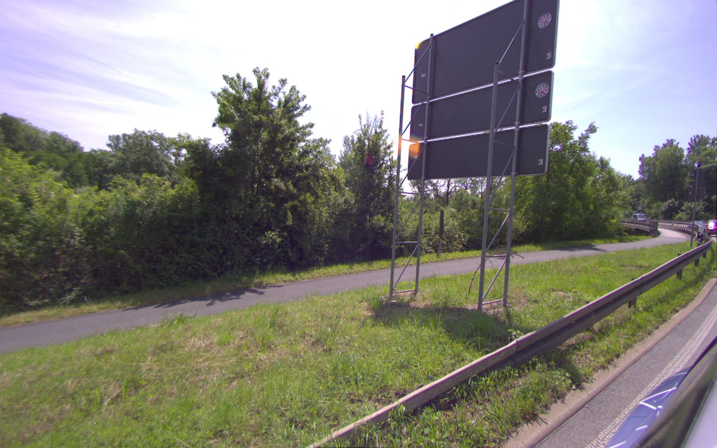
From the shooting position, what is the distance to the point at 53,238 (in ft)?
30.9

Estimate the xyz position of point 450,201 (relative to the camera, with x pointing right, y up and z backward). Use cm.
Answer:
(540, 97, -2079)

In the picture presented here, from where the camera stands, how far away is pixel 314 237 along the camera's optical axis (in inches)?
509

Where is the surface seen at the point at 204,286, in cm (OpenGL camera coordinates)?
(-400, -171, -996)

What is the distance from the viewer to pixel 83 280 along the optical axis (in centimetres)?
896

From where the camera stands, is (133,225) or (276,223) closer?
(133,225)

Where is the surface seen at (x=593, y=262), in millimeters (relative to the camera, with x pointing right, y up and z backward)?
(7445, -1285, -11512)

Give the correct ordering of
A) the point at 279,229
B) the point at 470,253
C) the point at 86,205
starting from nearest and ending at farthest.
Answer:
1. the point at 86,205
2. the point at 279,229
3. the point at 470,253

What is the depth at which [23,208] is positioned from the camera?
9.65 m

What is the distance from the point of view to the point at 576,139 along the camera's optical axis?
2166 cm

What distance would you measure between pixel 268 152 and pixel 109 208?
15.4 feet

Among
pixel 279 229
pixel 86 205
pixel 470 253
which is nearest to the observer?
pixel 86 205

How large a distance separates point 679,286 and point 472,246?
10.2m

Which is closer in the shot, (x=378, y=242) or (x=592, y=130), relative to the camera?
(x=378, y=242)

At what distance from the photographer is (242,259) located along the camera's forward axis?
1130 centimetres

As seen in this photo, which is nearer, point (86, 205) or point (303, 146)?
point (86, 205)

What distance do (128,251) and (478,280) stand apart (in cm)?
889

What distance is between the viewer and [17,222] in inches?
354

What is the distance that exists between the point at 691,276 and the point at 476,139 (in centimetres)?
719

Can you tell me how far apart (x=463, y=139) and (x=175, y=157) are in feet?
26.4

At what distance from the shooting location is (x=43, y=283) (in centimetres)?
890

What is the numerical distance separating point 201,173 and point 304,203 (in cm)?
332

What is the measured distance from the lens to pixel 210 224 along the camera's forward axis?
10895mm
